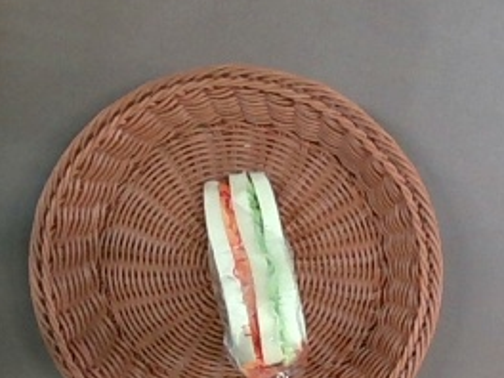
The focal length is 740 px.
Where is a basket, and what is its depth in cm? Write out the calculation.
Location: (100, 260)
Endpoints: (29, 269), (441, 269)
Size in pixels = 441 − 29 = 412 px
Actual size ≈ 29.2 cm
Depth = focal length × actual size / size in pixels = 740 × 29.2 / 412 = 52.4 cm
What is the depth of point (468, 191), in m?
0.571
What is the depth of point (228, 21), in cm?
54.6
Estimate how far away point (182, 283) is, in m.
0.568
